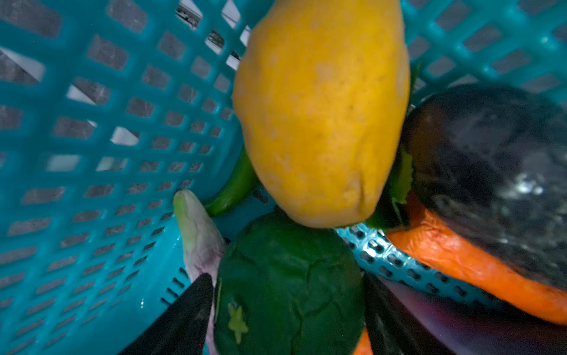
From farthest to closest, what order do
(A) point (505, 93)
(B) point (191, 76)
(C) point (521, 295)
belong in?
(C) point (521, 295) → (B) point (191, 76) → (A) point (505, 93)

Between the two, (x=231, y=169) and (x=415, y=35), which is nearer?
(x=415, y=35)

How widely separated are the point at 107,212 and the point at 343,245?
97mm

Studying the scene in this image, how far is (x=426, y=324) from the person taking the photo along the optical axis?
10.1 cm

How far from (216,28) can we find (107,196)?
0.069m

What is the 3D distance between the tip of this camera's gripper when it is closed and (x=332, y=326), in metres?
0.029

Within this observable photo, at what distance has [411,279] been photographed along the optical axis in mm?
126

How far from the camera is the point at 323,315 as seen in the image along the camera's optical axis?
71mm

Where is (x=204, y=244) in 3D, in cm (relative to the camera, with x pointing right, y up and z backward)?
(-4.2, -3.5, -10.2)

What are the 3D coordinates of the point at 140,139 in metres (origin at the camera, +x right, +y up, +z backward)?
(-0.052, 0.011, -0.070)

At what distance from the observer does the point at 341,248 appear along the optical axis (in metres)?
0.087

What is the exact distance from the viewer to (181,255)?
0.134m

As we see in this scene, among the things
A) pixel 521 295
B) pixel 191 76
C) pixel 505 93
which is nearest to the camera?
pixel 505 93

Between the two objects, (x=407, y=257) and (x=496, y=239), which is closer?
(x=496, y=239)

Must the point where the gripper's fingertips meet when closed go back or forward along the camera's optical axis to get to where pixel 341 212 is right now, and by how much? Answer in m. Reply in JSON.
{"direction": "back", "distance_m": 0.027}

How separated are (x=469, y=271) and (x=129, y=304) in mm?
197

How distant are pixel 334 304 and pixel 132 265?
11.2 centimetres

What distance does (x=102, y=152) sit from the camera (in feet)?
0.204

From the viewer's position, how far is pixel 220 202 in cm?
11.4

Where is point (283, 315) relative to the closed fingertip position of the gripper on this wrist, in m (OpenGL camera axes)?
(0.000, 0.004, 0.026)

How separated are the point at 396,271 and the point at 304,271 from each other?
0.086m

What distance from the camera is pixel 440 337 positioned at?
0.099 meters

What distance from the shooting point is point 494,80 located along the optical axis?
0.208 feet

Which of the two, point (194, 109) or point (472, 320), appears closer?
point (194, 109)

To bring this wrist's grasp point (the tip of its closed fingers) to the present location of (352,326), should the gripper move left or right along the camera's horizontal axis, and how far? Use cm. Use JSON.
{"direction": "right", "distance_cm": 2.7}

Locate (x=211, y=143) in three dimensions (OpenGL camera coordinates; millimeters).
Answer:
(-40, 14, -106)

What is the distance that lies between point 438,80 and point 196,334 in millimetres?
131
